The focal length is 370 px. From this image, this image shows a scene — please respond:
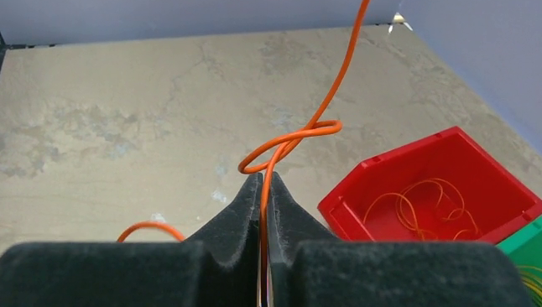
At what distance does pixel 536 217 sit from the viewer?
34.0 centimetres

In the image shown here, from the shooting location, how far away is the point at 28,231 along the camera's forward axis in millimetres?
350

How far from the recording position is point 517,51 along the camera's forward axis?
1.758 ft

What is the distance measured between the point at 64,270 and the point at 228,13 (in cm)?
67.0

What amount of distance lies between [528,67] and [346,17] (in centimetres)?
34.1

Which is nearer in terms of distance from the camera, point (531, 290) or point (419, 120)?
point (531, 290)

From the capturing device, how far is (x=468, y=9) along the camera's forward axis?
0.603 meters

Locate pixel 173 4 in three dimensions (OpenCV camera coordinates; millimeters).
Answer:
(-165, -252, 604)

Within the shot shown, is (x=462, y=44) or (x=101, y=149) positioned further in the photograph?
(x=462, y=44)

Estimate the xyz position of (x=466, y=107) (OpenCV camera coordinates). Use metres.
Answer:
(0.307, -0.072, 0.569)

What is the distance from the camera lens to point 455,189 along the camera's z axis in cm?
41.9

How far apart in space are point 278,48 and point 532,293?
471mm

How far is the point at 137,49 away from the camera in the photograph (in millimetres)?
562

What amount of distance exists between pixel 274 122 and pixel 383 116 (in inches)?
6.36

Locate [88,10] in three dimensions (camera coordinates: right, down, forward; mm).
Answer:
(-293, -229, 569)

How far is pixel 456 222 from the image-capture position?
1.357 feet

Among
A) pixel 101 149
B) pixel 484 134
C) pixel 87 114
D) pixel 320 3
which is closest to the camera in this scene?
pixel 101 149

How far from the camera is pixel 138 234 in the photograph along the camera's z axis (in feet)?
1.191

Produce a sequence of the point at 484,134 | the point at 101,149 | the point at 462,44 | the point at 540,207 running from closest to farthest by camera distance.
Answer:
the point at 540,207 → the point at 101,149 → the point at 484,134 → the point at 462,44

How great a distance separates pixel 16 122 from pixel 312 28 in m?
0.494

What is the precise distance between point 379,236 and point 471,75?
0.385 m

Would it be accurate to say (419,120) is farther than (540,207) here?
Yes

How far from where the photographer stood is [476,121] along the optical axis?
550 mm
